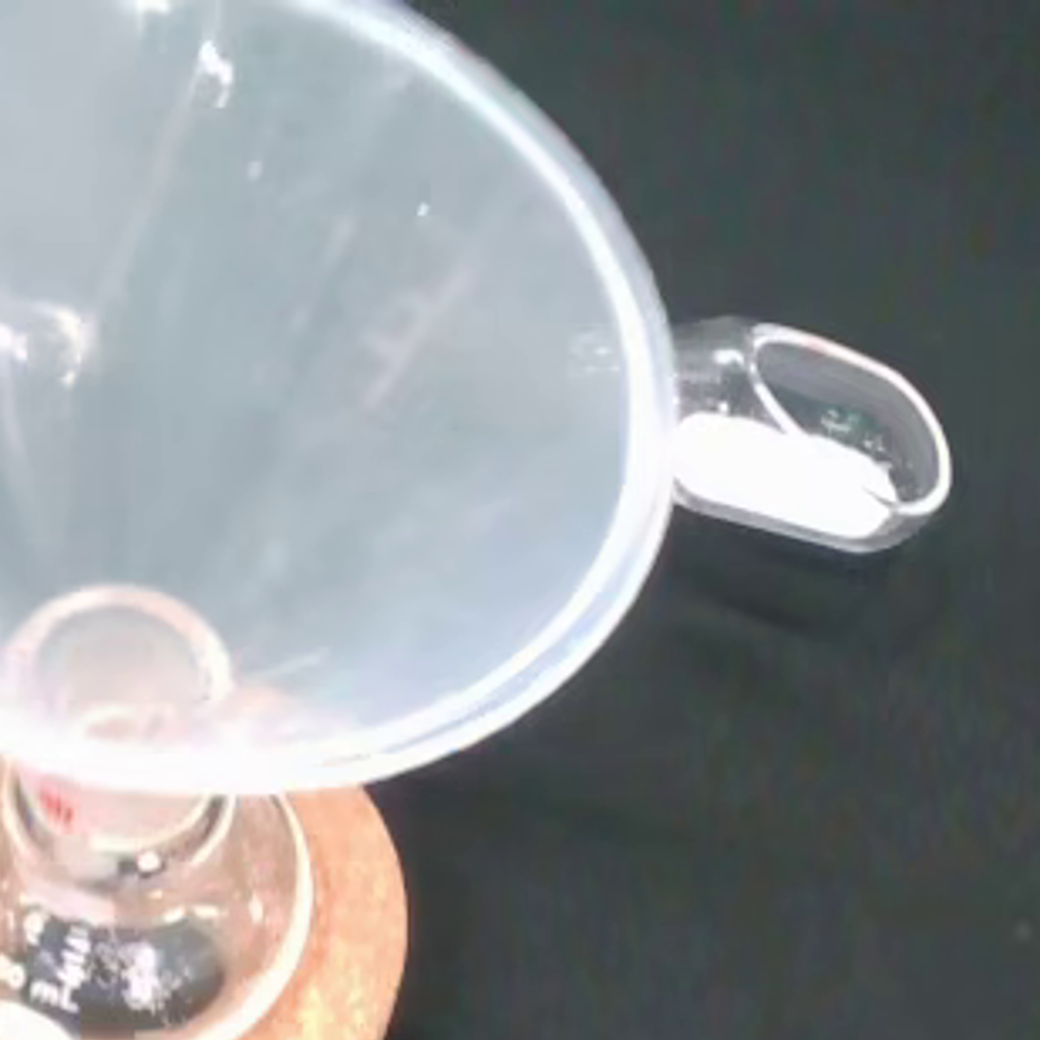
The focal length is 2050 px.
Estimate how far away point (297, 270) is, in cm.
20.7
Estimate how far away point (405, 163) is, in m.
0.202
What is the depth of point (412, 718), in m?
0.181
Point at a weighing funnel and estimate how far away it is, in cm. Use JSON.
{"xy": [816, 429], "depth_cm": 38.3}
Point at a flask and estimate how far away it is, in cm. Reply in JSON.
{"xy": [119, 937], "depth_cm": 26.3}
